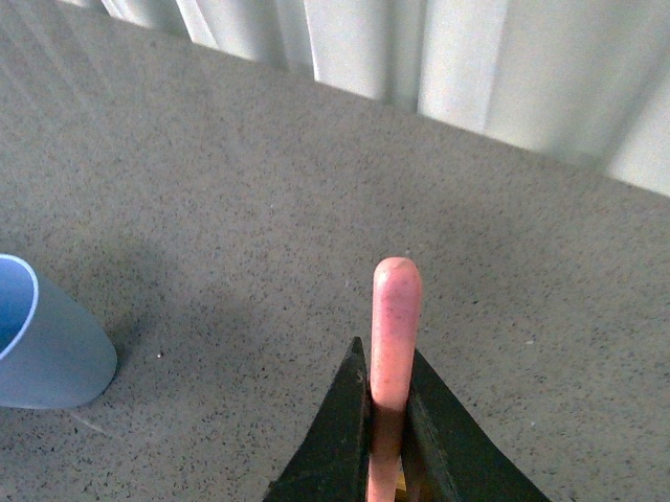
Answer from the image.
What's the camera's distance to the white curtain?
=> ~341 mm
